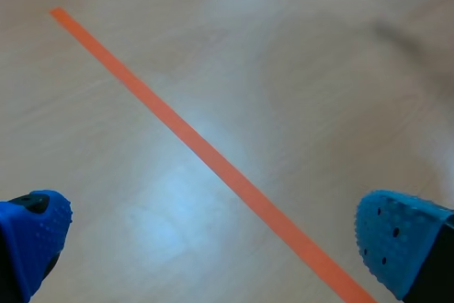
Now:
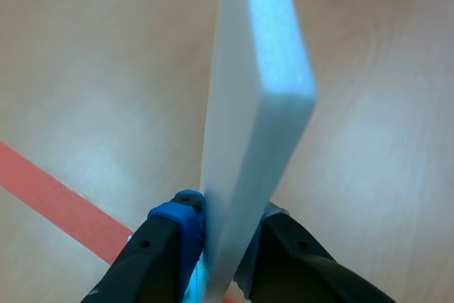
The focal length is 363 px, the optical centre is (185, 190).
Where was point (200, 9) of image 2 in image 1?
[306, 63]
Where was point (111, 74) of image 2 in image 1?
[245, 91]
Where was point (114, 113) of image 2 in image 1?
[243, 111]
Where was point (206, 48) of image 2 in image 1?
[303, 86]
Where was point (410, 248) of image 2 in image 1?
hidden
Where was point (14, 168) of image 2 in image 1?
[187, 127]
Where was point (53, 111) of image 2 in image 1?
[211, 104]
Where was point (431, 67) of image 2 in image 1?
[453, 123]
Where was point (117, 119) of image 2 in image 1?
[243, 114]
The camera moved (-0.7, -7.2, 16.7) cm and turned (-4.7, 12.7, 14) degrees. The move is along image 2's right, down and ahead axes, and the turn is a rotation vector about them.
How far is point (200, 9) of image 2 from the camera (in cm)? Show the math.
Match in image 1: (306, 63)
Lens distortion: small
Without the rotation = (306, 63) rotated by (4.7, -12.7, -14) degrees = (188, 18)
Parallax in x = 188 − 200 = -12 px
Pixels from centre = 188 − 185 = 3 px
Depth = (focal length × move right − pixels from centre × move ahead) ÷ parallax = (363 × (-0.7) − 3 × 16.7) ÷ (-12) = (-254.1 − 50.1) ÷ (-12) = -304.2 ÷ (-12) = 25.3 cm
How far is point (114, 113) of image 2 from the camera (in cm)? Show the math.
Match in image 1: (243, 111)
Lens distortion: small
Without the rotation = (243, 111) rotated by (4.7, -12.7, -14) degrees = (138, 78)
Parallax in y = 78 − 113 = -35 px
Pixels from centre = 78 − 190 = -112 px
Depth = (focal length × move down − pixels from centre × move ahead) ÷ parallax = (363 × (-7.2) − (-112) × 16.7) ÷ (-35) = (-2613.6 − (-1870.4)) ÷ (-35) = -743.2 ÷ (-35) = 21.2 cm
